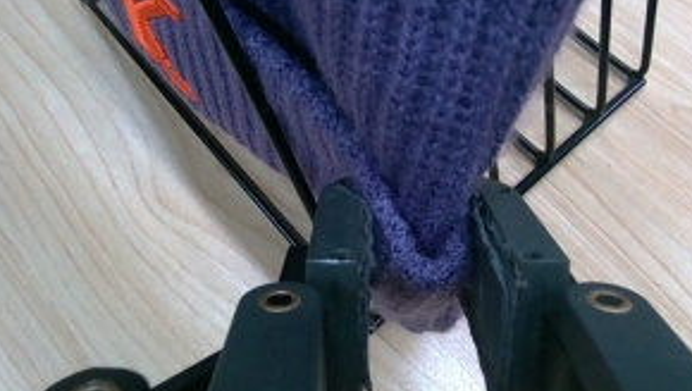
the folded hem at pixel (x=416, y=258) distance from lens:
80mm
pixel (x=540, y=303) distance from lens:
71mm
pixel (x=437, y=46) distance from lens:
61mm
